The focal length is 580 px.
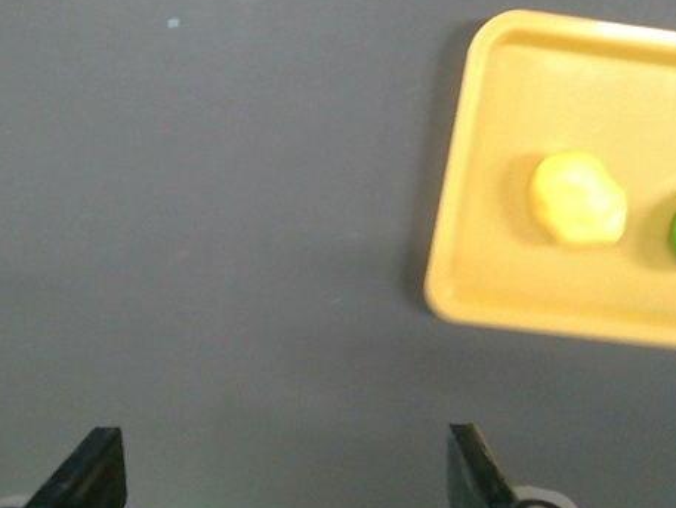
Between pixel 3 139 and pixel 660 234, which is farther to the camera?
pixel 660 234

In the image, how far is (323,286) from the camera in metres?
0.532

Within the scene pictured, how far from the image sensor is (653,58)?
47.6 cm

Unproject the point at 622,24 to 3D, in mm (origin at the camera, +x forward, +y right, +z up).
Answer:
(473, 234, 189)

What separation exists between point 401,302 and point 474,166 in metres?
0.140

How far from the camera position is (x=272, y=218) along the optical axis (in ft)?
1.682

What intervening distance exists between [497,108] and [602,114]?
3.57 inches

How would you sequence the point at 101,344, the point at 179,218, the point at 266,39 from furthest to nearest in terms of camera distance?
the point at 101,344 > the point at 179,218 > the point at 266,39

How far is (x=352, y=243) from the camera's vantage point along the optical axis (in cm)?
52.1

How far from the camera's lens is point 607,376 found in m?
0.565

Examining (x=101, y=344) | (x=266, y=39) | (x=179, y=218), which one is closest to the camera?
(x=266, y=39)

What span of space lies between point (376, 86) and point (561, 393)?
0.346 m

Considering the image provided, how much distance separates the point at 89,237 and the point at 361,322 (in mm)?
262

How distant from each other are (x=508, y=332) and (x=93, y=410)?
16.25 inches

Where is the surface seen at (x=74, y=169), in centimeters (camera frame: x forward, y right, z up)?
(49.6, -23.2, 7.4)

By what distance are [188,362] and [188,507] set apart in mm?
169

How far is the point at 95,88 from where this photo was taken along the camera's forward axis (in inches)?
18.75

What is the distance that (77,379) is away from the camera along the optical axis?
55.4cm

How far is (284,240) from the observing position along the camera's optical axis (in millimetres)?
518

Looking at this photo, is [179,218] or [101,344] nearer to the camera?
[179,218]

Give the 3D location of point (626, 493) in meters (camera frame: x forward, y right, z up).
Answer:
(0.605, 0.301, -0.250)

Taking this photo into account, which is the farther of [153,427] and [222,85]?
[153,427]

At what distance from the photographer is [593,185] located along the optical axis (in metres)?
0.458
